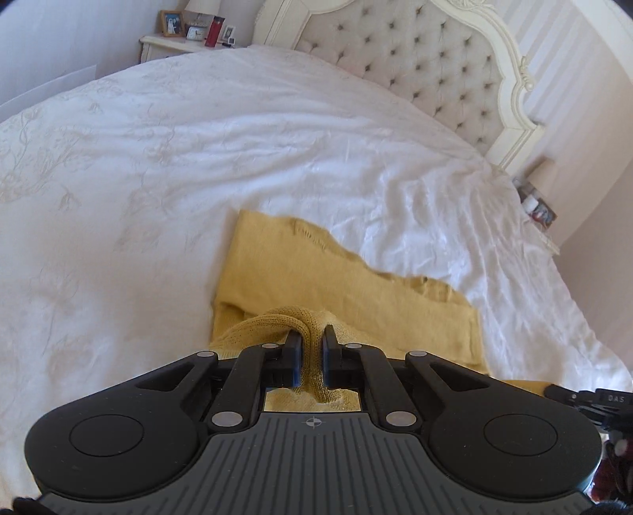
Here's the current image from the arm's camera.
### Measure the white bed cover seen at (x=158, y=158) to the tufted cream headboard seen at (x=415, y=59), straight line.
150.1 cm.

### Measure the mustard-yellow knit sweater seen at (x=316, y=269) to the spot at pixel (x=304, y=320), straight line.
24.6 cm.

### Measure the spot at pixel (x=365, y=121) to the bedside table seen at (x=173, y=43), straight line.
113.1 cm.

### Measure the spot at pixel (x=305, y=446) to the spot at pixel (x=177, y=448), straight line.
2.7 cm.

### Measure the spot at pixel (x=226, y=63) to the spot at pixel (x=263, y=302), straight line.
79.2 cm.

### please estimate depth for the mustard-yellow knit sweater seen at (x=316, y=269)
37.7 cm.

